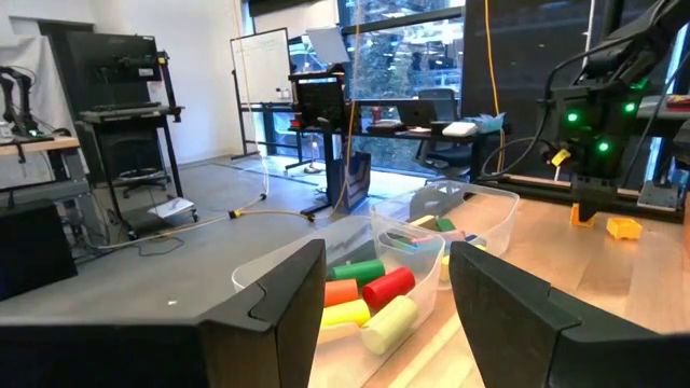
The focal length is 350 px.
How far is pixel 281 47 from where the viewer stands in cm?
370.7

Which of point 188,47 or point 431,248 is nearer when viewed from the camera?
point 431,248

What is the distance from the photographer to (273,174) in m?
4.355

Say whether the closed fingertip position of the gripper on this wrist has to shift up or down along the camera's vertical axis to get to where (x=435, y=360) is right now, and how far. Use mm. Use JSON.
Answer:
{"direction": "down", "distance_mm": 131}

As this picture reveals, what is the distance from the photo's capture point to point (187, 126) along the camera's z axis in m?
4.478

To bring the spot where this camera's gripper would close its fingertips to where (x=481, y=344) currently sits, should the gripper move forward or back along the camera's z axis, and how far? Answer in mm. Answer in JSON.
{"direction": "back", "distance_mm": 25}

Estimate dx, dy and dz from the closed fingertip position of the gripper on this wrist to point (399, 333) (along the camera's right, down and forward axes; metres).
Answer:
(0.039, 0.110, 0.222)

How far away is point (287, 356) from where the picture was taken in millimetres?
68

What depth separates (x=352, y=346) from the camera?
336 mm

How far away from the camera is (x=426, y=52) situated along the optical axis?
10.725 feet

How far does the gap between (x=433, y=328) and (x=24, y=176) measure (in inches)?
125.02

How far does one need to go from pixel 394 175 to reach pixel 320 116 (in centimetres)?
136.3

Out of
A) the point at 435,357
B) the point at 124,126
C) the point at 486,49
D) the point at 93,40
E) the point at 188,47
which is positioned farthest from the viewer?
the point at 188,47

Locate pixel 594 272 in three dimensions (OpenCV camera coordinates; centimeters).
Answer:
(32.0, 9.6, 44.8)

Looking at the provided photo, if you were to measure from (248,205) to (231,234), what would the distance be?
68.6 cm

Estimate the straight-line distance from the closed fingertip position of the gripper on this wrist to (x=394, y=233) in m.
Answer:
0.319

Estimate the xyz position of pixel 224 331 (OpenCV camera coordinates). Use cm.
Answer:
(-1.6, 1.7, 4.4)

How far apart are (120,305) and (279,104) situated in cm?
269.3

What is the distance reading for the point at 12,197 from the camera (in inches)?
80.20

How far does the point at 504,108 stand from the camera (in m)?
2.881

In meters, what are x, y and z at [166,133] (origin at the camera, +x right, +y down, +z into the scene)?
(-1.421, -0.508, 2.719)

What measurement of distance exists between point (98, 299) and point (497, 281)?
2440 mm

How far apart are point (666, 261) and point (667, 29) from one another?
1.003 feet

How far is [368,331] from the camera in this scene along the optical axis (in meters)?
0.320

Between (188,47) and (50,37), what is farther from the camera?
(188,47)

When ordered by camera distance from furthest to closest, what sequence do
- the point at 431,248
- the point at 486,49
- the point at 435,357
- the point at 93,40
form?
1. the point at 486,49
2. the point at 93,40
3. the point at 431,248
4. the point at 435,357

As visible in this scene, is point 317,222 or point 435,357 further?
point 317,222
